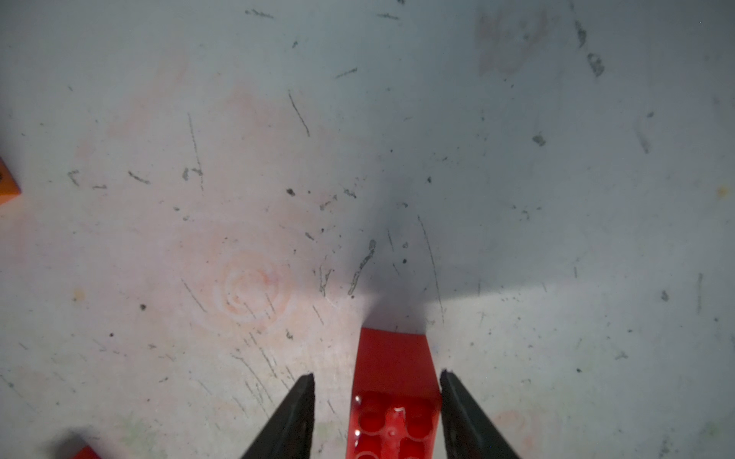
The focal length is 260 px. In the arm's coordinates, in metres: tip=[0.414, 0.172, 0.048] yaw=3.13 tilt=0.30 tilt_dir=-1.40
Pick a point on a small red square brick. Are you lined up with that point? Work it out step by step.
Small red square brick: at (393, 397)
Spot straight below the gripper: (372, 383)
Error right in the picture ~ 0.008 m
Error up in the picture ~ 0.005 m, after correcting for the viewing angle (in raw pixels, the point is below the landing spot)
Picture right, in the arm's axes = (cos(yaw), sin(yaw)) = (cos(3.13), sin(3.13)) = (-1.000, 0.012)
Picture up, in the arm's axes = (-sin(yaw), cos(yaw)) = (-0.012, -1.000)
Move = error right * picture right + error up * picture up = 0.008 * (-1.000, 0.012) + 0.005 * (-0.012, -1.000) = (-0.008, -0.005) m
New position = tip + move = (0.414, 0.172) + (-0.008, -0.005) = (0.406, 0.167) m
Length of the move = sqrt((-0.008)**2 + (-0.005)**2) = 0.009 m
Lined up (within 0.02 m)? 0.009 < 0.02, so yes
